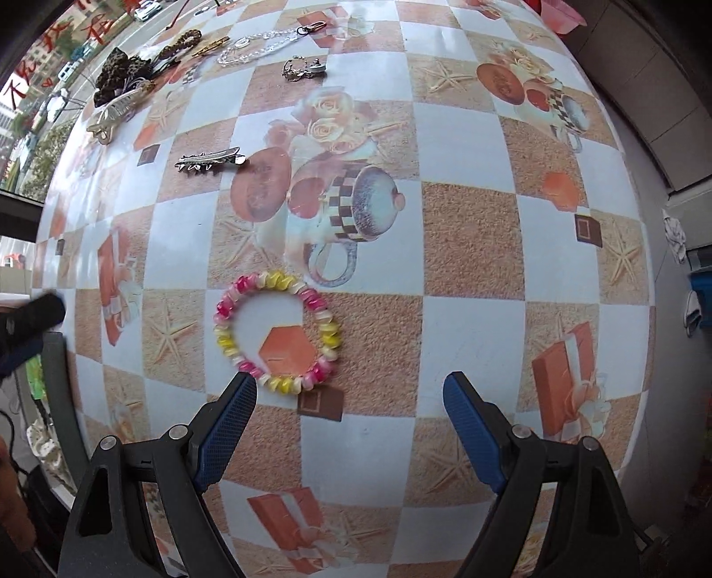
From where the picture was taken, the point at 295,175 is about fifteen centimetres away.
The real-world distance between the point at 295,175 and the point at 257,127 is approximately six centimetres.
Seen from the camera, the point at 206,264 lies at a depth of fifteen centimetres.
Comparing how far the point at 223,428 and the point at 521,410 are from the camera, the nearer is the point at 223,428.
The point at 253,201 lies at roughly fifteen centimetres from the camera.
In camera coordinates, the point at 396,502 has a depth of fourteen centimetres.
